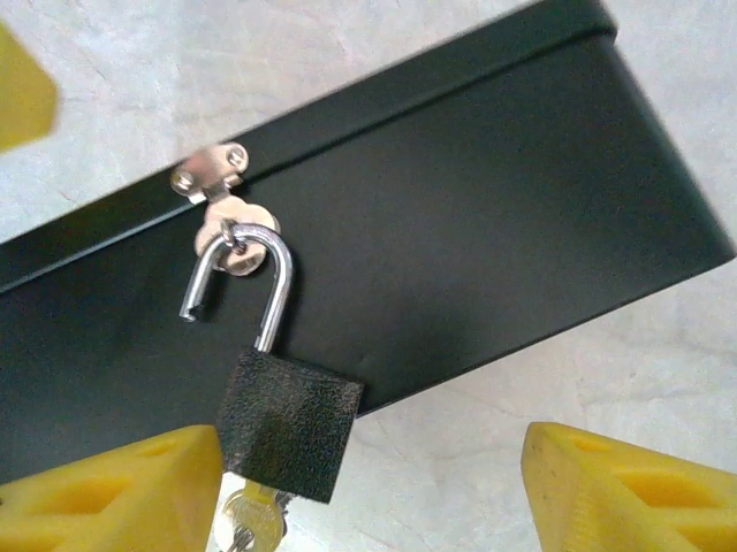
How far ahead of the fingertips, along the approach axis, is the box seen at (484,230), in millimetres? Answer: 46 millimetres
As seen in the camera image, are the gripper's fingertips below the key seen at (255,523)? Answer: no
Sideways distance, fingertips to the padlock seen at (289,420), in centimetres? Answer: 1.9 centimetres to the left
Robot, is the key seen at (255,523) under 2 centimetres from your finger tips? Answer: no
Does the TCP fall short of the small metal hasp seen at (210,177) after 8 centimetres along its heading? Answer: no
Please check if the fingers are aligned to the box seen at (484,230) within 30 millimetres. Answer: no
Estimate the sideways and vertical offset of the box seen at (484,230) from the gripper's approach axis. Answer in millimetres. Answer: 31 millimetres to the right, 30 millimetres up
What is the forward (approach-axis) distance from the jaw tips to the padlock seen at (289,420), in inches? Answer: 0.5 inches
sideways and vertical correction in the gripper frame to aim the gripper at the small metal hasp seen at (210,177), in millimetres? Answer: 45 millimetres to the left, 42 millimetres up
